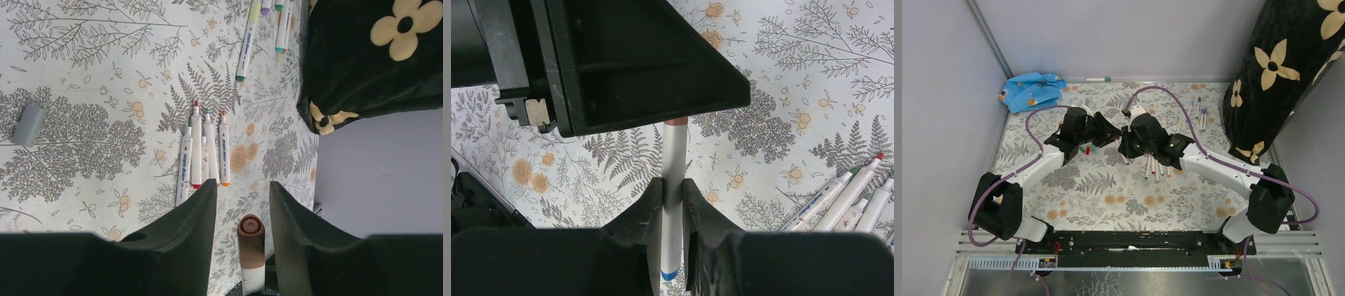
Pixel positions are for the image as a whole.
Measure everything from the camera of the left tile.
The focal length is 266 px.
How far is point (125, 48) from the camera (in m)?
0.248
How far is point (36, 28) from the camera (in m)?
0.191
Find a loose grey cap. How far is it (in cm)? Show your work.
Position in the image: (27, 123)
Opposite edges: (20, 145), (38, 106)
Apparent span = √((38 - 20)² + (145 - 106)²) = 43 px
True span ≈ 3.0 cm
Distance = focal length · true span / apparent span = 266 · 3.0 / 43 = 18.6 cm
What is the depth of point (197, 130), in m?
0.328
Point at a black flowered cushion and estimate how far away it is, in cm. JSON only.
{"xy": [392, 55], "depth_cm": 46.1}
